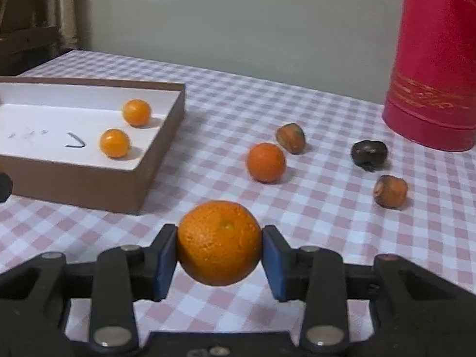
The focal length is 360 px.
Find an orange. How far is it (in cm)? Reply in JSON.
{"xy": [219, 237], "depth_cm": 12.5}
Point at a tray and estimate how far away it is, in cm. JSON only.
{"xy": [28, 117], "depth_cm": 45.4}
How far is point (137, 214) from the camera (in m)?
0.298
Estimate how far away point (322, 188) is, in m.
0.344
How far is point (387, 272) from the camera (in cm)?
8.1
